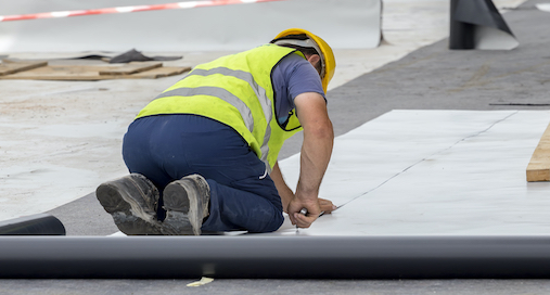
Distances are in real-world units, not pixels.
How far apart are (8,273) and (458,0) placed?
51.7ft

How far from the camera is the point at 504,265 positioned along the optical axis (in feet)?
19.2

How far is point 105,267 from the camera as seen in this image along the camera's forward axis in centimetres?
624

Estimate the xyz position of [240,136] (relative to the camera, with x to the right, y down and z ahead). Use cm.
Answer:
(-13, -4, 714)

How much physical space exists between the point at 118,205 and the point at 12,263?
0.64m

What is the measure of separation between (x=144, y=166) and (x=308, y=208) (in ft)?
2.24

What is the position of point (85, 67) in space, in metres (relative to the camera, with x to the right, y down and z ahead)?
(-2.04, -0.86, 20.47)

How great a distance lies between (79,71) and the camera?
66.0 ft

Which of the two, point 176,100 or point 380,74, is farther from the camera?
point 380,74

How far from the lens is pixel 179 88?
7.39m

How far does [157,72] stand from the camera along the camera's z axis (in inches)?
776

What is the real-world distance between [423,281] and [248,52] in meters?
1.70

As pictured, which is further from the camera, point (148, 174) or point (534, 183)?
point (534, 183)

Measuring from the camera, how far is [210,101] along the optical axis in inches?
280

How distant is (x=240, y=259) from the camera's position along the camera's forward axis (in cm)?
613

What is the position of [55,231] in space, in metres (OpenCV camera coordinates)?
(-0.86, 0.33, 7.48)

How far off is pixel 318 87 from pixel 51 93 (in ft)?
34.6

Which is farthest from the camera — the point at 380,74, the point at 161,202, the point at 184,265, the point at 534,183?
the point at 380,74

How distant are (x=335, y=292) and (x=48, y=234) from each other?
6.09 feet

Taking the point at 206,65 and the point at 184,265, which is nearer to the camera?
the point at 184,265

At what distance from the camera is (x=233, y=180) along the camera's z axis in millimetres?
7261

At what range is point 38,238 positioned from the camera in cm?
641

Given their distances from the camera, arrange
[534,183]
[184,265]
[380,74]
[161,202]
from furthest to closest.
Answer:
[380,74]
[534,183]
[161,202]
[184,265]
